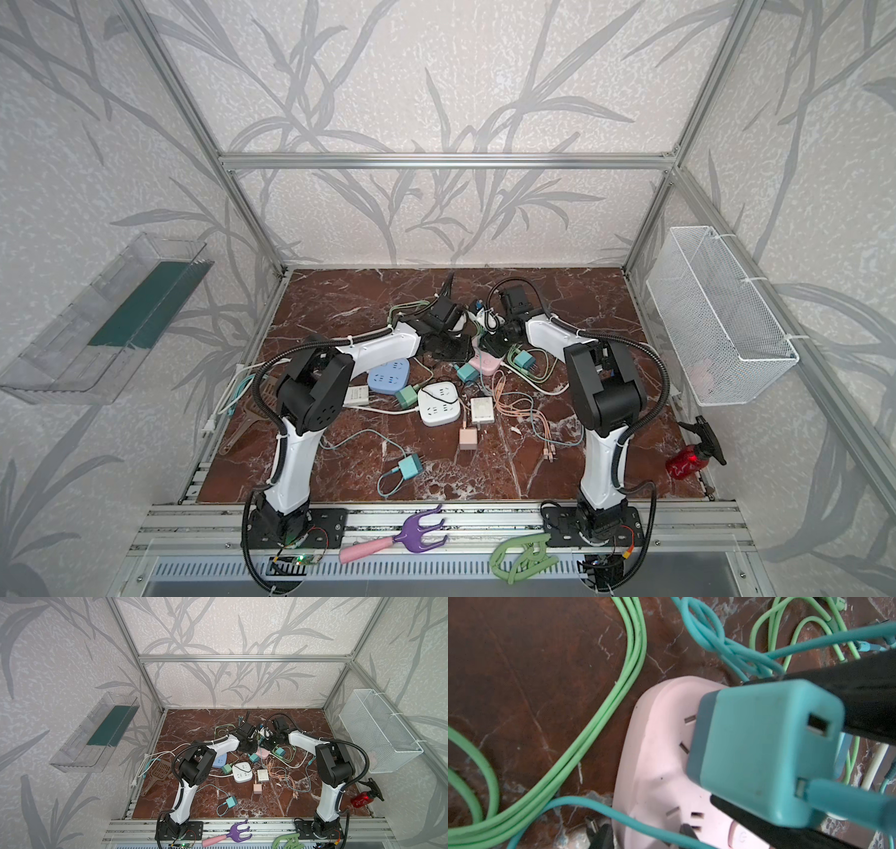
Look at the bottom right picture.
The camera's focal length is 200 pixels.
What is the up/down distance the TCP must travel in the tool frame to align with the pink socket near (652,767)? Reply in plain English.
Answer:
In the gripper's frame, the pink socket near (652,767) sits relative to its pointing line, up or down, at 0.029 m up.
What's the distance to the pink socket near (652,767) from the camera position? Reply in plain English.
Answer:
The depth of the pink socket near (652,767) is 0.092 m.
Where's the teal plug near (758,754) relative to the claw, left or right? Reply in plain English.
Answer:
To reach the teal plug near (758,754), the hand has to go right.
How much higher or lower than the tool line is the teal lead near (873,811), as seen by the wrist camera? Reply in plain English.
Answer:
To line the gripper up with the teal lead near (873,811) in its own frame, it must move 0.051 m up.
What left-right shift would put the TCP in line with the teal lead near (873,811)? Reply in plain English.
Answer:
The left/right gap between the gripper fingers and the teal lead near (873,811) measures 0.050 m to the right.
